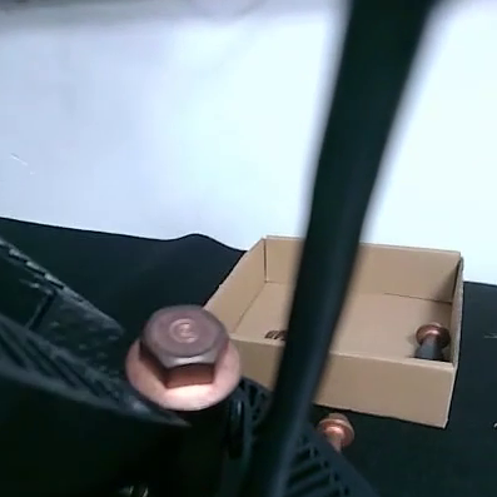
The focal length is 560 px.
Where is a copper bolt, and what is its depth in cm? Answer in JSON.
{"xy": [337, 428], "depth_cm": 30.3}
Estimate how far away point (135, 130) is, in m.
0.54
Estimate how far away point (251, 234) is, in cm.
53.6
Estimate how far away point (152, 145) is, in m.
0.54
